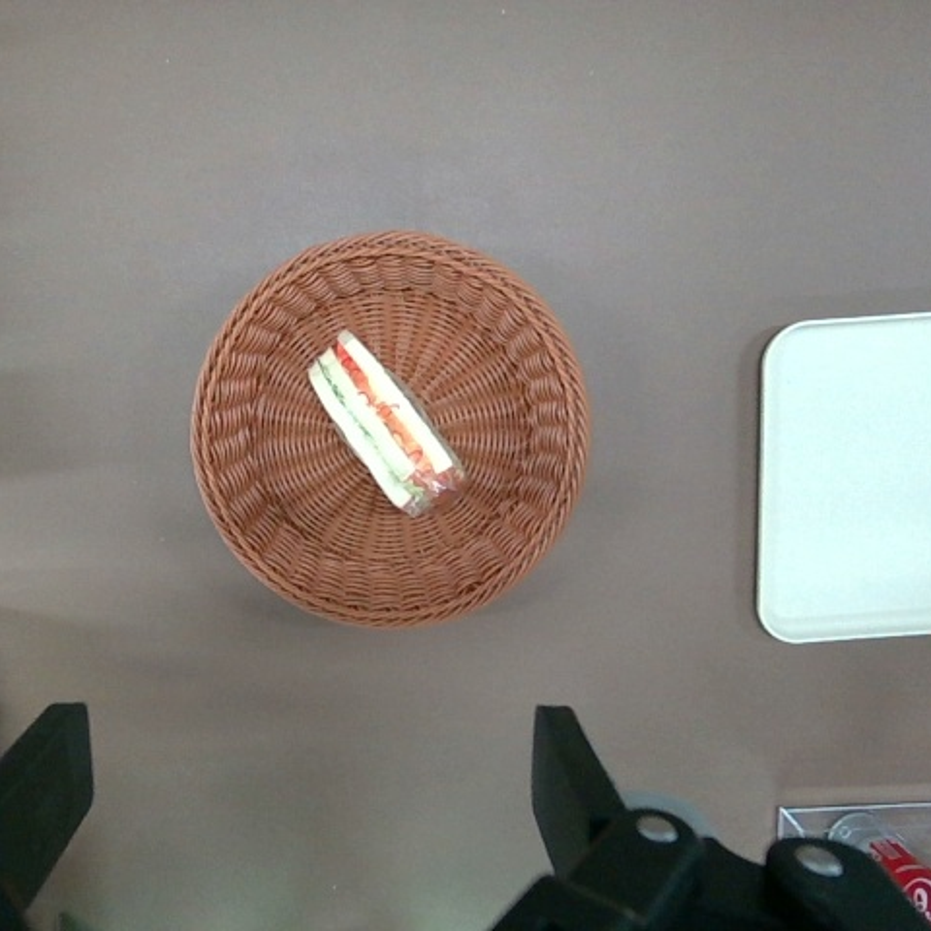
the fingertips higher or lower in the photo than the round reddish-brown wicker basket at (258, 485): lower
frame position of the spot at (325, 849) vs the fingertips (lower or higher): lower
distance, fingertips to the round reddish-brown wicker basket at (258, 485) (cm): 44.8
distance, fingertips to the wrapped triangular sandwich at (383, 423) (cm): 35.5
